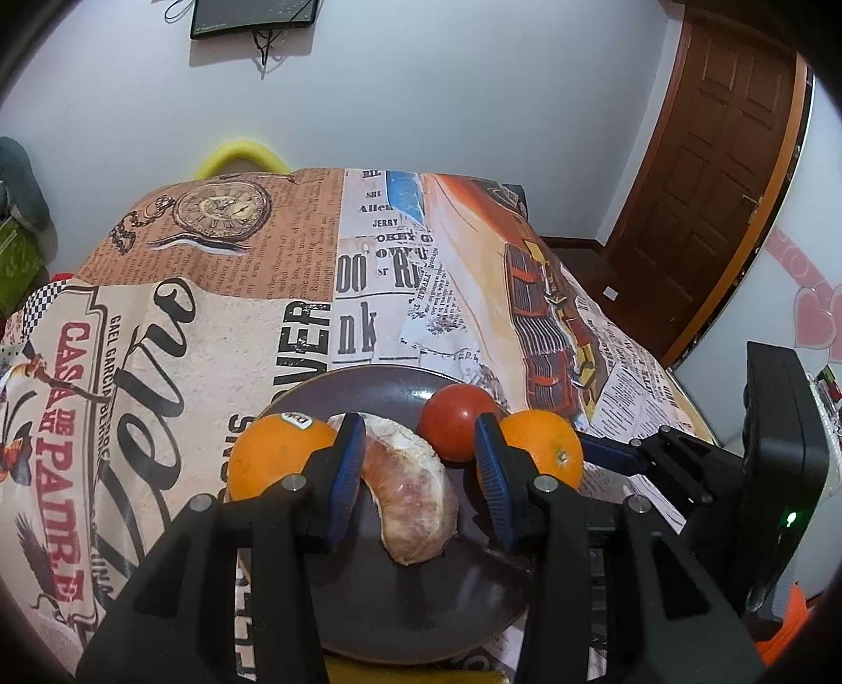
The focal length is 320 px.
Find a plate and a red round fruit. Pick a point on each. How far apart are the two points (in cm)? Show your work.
Plate: pixel (378, 611), depth ≈ 12.1 cm
Red round fruit: pixel (451, 412), depth ≈ 18.1 cm
Difference in the image plane ≈ 10.6 cm
Depth difference = 18.1 - 12.1 = 6.0 cm
Total distance = √(difference in the image plane² + depth difference²) = √(10.6² + 6.0²) = 12.2 cm
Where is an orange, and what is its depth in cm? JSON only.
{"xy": [276, 447], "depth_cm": 12.9}
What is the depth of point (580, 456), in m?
0.156
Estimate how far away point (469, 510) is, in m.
0.176
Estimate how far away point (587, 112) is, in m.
1.175
